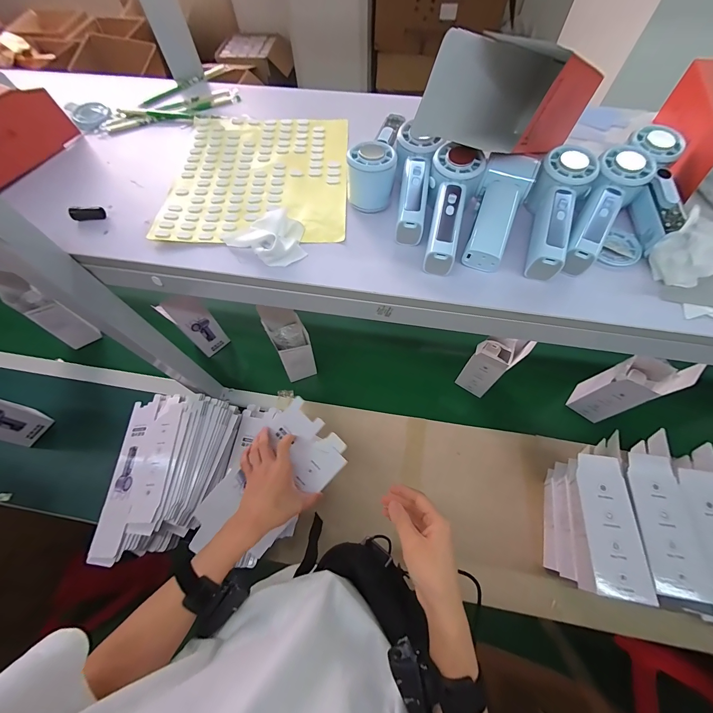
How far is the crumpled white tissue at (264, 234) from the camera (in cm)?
37.8
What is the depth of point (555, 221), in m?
0.334
